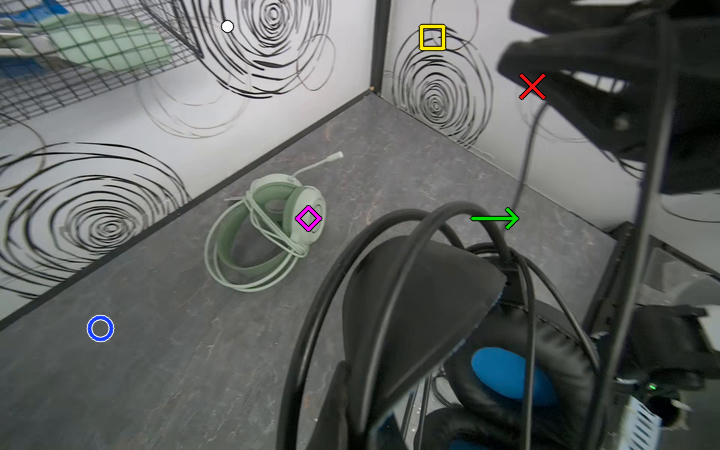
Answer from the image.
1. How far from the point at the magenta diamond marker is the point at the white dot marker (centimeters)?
35.5 centimetres.
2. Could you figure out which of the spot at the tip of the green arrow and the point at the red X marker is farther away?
The spot at the tip of the green arrow.
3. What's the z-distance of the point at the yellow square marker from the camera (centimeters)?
62.4 centimetres.
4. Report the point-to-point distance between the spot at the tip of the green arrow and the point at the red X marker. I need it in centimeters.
50.7 centimetres.
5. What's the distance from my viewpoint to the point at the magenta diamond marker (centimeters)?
43.6 centimetres.
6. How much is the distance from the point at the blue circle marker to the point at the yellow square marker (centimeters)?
88.6 centimetres.
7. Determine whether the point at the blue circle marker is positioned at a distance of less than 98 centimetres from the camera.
Yep.
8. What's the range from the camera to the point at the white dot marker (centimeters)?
45.0 centimetres.
